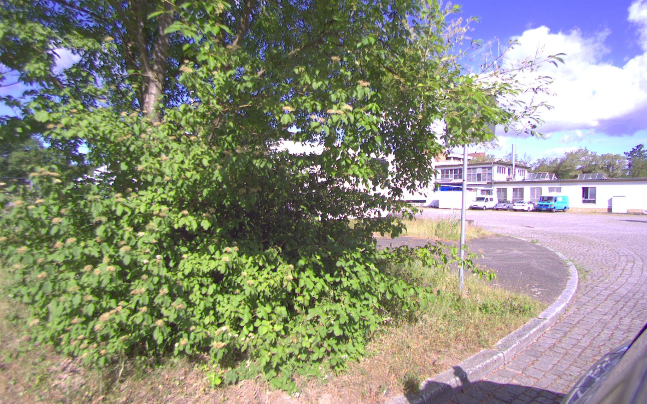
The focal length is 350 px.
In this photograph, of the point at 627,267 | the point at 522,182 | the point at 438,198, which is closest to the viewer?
the point at 627,267

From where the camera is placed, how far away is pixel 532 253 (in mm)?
9507

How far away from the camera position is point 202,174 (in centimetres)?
219

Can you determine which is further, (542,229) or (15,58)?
(542,229)

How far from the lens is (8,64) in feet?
7.62

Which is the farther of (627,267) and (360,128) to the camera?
(627,267)

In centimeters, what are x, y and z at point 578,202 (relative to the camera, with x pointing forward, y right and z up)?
(4825, 3420, -5)

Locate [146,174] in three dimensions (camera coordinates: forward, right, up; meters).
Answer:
(2.22, -1.14, 0.17)

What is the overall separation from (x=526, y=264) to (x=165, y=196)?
25.3 feet

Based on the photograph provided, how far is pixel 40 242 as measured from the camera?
237 centimetres

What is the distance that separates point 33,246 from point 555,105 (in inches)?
146

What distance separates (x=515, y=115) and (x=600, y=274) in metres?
6.49

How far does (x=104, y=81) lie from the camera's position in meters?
3.09

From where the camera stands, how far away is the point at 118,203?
2.40 metres

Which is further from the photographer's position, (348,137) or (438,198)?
(438,198)

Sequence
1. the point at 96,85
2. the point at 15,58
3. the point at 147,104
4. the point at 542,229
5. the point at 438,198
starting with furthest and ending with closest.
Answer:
the point at 438,198, the point at 542,229, the point at 147,104, the point at 96,85, the point at 15,58

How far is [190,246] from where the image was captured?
13.0ft

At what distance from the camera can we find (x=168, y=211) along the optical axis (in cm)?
284

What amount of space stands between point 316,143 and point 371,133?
1.30ft

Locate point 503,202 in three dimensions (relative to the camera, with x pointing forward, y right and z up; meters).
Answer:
(49.62, 25.04, -0.04)

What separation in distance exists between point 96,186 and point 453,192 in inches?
2215

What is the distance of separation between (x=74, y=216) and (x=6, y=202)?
397 mm

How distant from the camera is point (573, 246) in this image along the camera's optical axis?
463 inches
